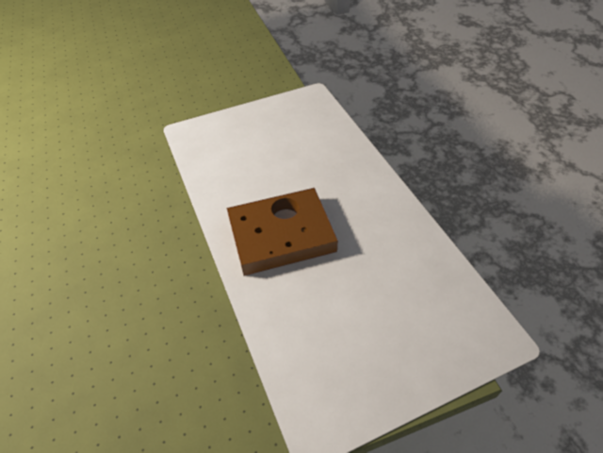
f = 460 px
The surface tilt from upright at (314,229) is 90 deg.
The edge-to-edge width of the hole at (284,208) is 4 cm.
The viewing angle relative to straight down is 39 deg.
